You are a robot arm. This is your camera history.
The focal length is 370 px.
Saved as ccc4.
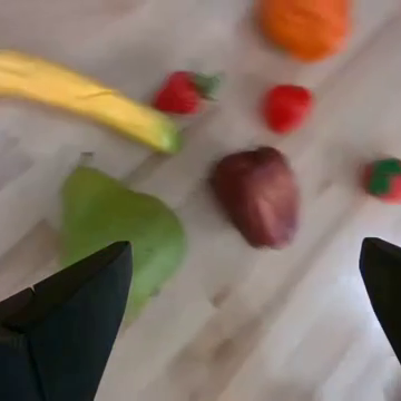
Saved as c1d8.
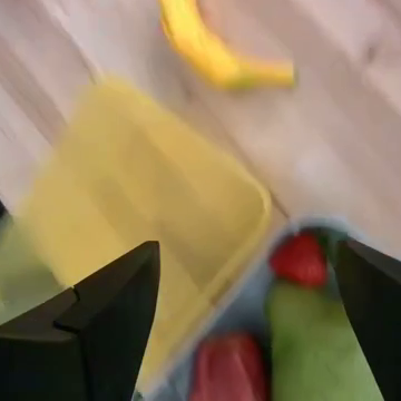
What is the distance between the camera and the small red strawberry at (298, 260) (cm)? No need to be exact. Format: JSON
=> {"answer_cm": 22}
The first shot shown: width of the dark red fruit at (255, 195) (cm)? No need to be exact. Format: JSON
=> {"answer_cm": 6}
